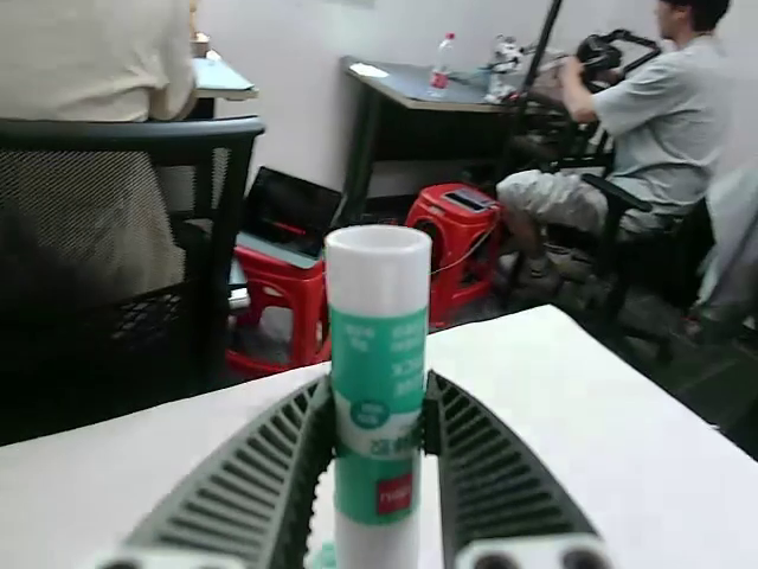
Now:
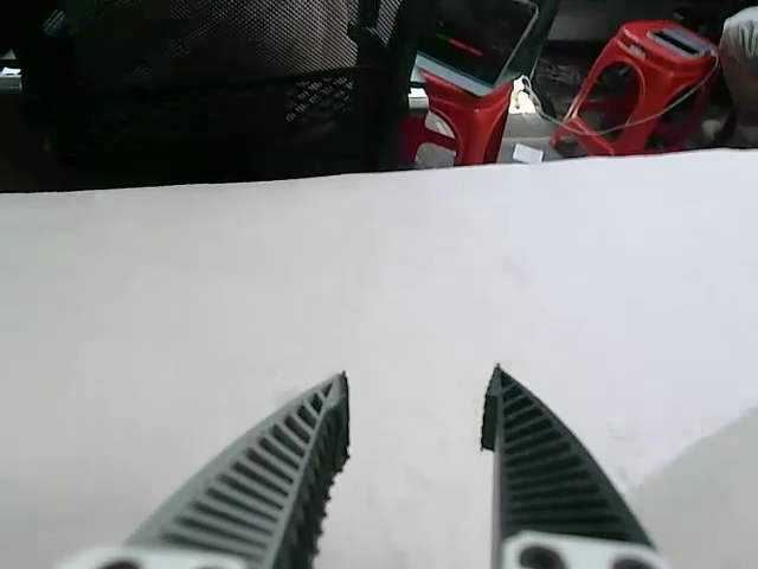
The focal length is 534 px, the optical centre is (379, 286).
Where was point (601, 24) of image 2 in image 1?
[409, 185]
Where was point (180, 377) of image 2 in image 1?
out of view
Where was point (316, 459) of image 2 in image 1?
on the gripper
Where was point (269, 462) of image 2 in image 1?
on the gripper
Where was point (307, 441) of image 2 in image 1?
on the gripper
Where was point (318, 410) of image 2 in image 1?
on the gripper
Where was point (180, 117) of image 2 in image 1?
[7, 352]
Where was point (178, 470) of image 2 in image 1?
out of view
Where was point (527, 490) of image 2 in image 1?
on the gripper
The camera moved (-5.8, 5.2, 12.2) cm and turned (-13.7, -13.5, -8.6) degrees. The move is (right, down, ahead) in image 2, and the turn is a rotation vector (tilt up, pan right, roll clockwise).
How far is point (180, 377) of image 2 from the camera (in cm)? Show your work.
Match in image 1: out of view, so can't triangulate
Estimated depth ≈ 29.4 cm
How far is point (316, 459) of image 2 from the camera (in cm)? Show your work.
Match in image 1: it moves with the camera, so can't triangulate
Estimated depth ≈ 10.5 cm
